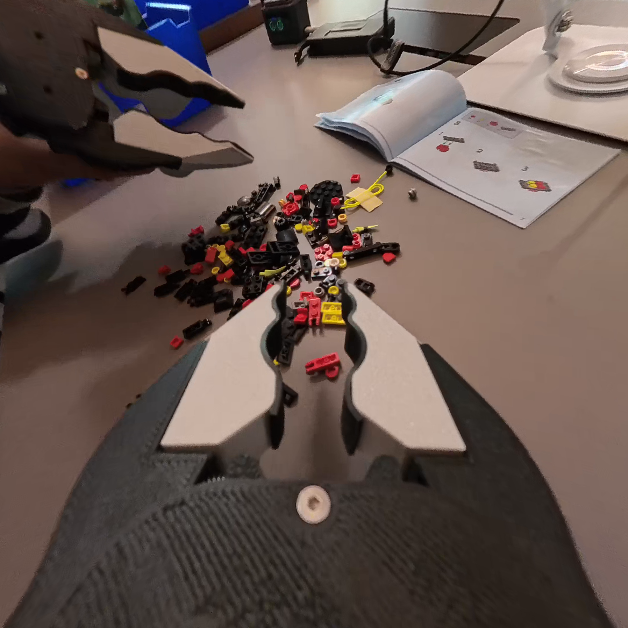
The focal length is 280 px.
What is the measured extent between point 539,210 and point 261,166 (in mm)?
270

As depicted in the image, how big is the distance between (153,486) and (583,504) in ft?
0.545

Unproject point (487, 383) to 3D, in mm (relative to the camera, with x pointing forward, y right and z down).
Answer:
(153, 94, 37)

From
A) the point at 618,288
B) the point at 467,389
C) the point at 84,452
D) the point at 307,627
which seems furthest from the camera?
the point at 84,452

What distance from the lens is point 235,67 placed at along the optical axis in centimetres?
51.5

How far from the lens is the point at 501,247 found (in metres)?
0.192

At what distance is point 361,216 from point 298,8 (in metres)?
0.486

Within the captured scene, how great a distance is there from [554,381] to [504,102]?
273mm

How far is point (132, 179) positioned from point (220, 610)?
1.541ft

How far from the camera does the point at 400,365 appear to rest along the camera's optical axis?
0.084m

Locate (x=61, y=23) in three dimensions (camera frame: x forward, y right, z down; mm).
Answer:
(166, -151, -174)

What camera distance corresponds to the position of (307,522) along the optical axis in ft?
0.161

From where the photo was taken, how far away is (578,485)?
12.4 centimetres

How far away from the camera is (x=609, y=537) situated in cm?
11.4

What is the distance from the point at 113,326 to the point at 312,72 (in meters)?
0.451

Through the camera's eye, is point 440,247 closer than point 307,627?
No

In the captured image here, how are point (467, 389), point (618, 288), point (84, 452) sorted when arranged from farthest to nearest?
1. point (84, 452)
2. point (618, 288)
3. point (467, 389)

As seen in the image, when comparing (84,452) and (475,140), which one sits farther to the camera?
(475,140)

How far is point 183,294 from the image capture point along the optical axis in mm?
239

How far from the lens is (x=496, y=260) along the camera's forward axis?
18.9 centimetres

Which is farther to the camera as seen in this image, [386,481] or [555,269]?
[555,269]

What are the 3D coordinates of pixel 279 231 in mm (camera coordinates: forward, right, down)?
(254, -31, -76)

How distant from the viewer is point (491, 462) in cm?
6.1
